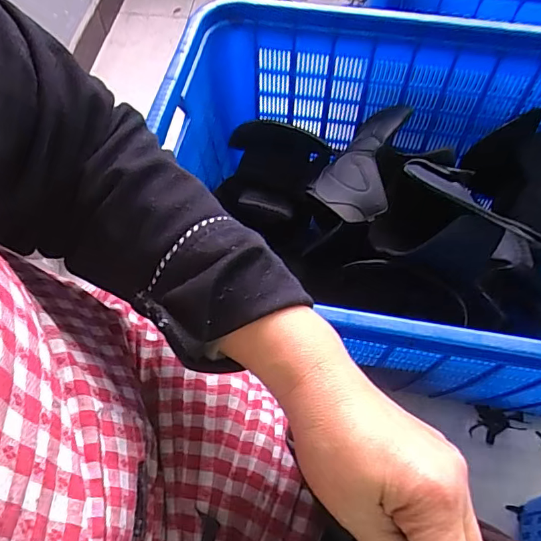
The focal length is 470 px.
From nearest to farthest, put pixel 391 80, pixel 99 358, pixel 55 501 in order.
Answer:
pixel 55 501
pixel 99 358
pixel 391 80

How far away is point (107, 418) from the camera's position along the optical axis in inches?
10.37

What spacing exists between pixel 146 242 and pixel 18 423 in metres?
0.14

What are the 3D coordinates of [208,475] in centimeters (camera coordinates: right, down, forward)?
(-4.1, 13.6, 31.4)

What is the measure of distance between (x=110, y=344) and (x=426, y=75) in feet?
2.24

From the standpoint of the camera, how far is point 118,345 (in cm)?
34.0

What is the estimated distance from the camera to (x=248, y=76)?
0.82 meters

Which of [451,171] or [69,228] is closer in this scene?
[69,228]

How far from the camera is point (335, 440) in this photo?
22.7cm

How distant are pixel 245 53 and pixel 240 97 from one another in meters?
0.08

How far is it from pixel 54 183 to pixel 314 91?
671 mm

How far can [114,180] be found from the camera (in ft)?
0.89

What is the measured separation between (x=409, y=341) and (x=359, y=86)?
51.8cm

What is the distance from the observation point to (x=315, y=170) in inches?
34.14

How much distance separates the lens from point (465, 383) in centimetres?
62.5

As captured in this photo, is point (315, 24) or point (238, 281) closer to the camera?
point (238, 281)

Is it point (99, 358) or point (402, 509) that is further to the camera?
point (99, 358)

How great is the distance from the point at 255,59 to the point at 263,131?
0.12 m

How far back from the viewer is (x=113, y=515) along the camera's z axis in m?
0.23

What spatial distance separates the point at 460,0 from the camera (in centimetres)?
80.6

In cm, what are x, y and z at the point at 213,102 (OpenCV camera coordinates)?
(-10.1, -29.7, 83.3)

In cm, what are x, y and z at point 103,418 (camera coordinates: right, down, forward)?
(-9.2, 8.2, 26.1)

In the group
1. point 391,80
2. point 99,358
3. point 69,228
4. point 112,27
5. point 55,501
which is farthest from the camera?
point 112,27
